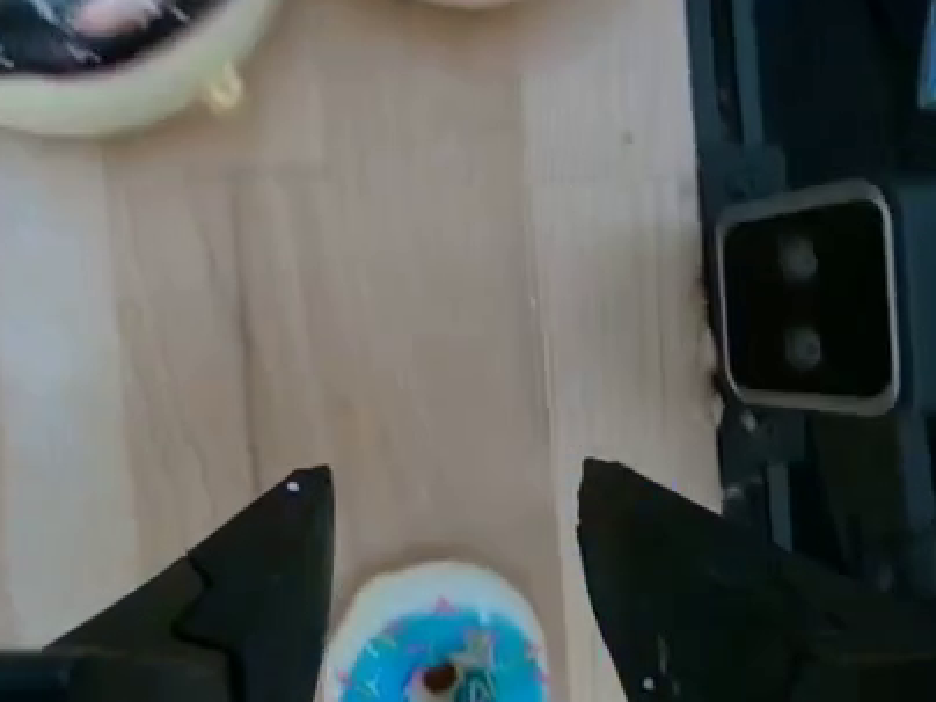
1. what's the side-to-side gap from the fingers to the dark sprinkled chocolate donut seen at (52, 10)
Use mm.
left by 65
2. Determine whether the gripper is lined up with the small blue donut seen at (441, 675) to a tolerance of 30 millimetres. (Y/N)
N
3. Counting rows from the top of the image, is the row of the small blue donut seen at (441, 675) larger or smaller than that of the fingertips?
larger
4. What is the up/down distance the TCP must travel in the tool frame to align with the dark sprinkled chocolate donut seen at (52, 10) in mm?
up by 66
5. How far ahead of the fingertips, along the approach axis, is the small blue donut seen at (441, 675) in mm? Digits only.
26
